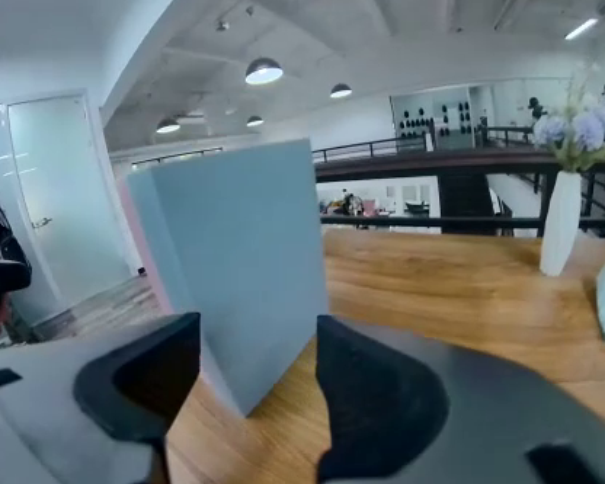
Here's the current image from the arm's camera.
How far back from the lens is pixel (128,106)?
The range from the camera to pixel (128,106) is 3.50 m.
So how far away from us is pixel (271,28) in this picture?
The depth of pixel (271,28) is 2.82 m.
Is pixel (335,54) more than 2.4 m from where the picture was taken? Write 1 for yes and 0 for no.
1
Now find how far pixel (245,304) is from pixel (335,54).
From pixel (335,54) to pixel (245,304) it is 6.55 m.
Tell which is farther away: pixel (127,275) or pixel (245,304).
Of the two, pixel (127,275) and pixel (245,304), the farther is pixel (127,275).
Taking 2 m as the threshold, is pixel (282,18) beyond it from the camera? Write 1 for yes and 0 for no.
1
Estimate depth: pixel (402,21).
Relative to the camera, pixel (402,21) sits at a depth of 3.29 m.
